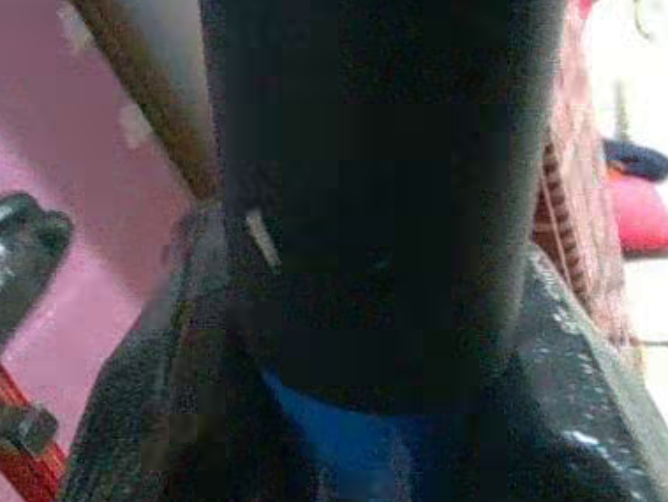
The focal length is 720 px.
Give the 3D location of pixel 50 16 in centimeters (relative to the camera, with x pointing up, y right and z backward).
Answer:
(19.7, -23.9, -57.7)

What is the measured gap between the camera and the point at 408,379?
6.1 cm

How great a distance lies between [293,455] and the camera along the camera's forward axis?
0.067 m

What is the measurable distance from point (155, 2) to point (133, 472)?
2.281 feet

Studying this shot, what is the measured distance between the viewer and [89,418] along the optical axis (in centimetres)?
6.1

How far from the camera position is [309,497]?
0.070 m

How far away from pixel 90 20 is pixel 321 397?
653 millimetres

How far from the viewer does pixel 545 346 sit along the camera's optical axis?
0.066 m

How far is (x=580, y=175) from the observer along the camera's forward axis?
24.12 inches

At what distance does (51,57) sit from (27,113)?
0.056 meters

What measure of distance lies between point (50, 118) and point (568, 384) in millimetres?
588

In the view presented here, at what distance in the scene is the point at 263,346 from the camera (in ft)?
0.209

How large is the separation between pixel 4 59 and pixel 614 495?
23.10 inches

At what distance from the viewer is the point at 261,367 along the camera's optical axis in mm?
65

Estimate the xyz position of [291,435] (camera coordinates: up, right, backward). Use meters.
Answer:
(-0.016, -0.004, -0.066)

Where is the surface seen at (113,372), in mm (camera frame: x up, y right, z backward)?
(-11, -19, -63)

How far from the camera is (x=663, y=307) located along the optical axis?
1.080 metres
